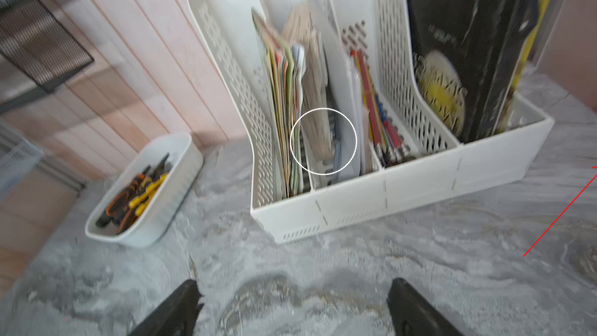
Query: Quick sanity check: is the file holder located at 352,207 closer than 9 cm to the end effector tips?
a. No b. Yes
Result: a. No
